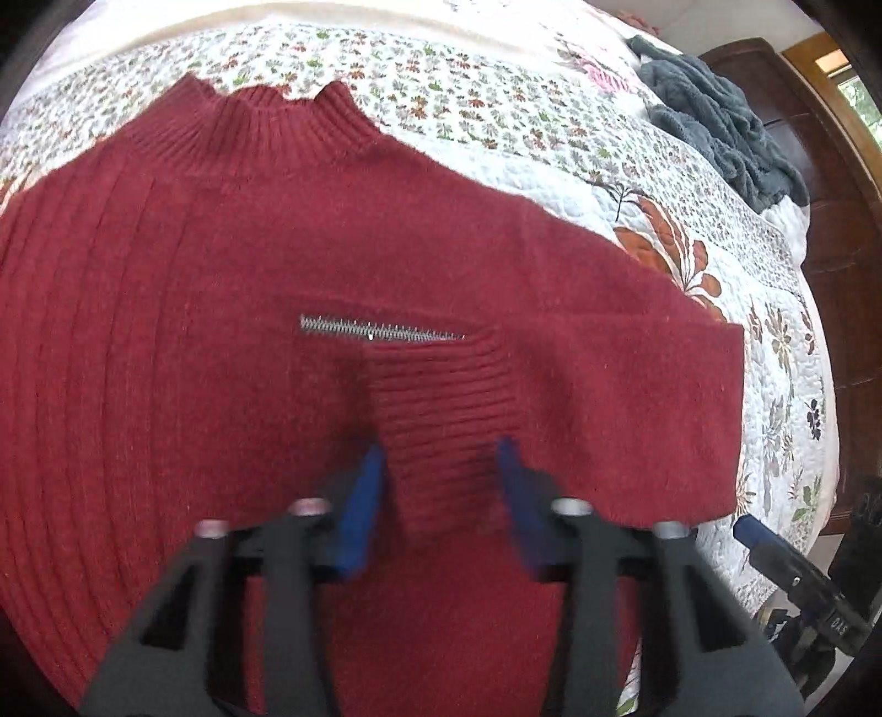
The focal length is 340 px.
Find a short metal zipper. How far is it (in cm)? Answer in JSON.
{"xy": [310, 325], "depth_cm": 12.1}
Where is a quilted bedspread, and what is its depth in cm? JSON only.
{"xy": [558, 130], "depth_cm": 23.2}
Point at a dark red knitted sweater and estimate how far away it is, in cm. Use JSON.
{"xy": [166, 391], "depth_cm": 9.3}
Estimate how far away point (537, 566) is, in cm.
6.4
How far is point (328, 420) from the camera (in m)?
0.117
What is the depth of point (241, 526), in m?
0.095
